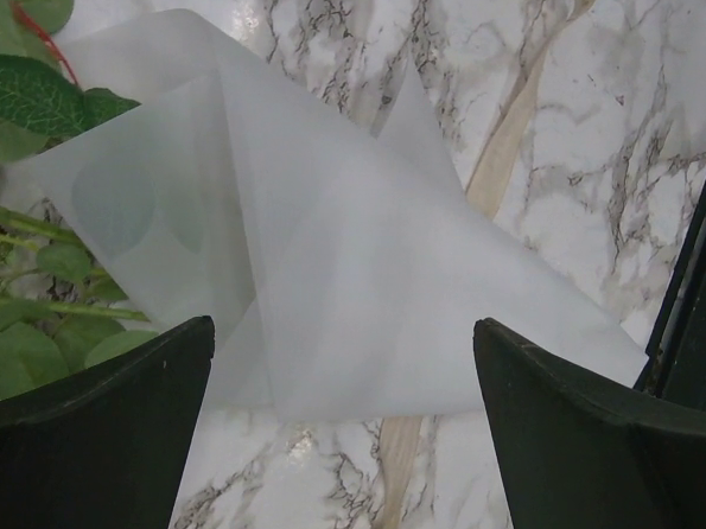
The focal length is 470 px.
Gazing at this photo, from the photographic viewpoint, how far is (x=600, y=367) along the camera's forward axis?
0.934 ft

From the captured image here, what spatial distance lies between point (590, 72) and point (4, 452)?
37.2cm

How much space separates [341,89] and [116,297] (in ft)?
0.546

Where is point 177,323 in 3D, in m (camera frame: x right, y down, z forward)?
(-0.083, 0.028, 0.221)

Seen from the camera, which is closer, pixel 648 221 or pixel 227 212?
pixel 227 212

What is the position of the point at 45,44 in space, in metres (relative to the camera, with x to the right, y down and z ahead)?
(-0.128, -0.092, 0.196)

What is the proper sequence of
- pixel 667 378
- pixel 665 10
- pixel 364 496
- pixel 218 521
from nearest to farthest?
pixel 218 521
pixel 364 496
pixel 665 10
pixel 667 378

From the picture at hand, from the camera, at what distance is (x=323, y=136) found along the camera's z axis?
8.75 inches

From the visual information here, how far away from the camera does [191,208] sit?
21.6 cm

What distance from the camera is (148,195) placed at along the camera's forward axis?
0.203m

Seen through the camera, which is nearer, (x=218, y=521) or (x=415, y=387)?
(x=415, y=387)

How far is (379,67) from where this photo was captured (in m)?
0.275

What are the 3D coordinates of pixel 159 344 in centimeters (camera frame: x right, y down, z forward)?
(-4.9, 2.0, 11.7)

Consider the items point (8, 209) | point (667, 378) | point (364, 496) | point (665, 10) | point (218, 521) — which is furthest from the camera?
point (667, 378)

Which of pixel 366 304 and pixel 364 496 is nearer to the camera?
pixel 366 304

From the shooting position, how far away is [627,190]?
0.343 meters

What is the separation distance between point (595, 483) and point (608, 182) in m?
0.318

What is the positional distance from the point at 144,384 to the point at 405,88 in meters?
0.236

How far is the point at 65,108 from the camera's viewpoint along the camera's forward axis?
0.617 feet

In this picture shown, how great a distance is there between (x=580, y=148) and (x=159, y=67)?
0.276 metres

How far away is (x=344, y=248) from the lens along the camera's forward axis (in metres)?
0.221

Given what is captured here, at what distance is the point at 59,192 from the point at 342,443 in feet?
0.685

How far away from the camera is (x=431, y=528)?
320mm
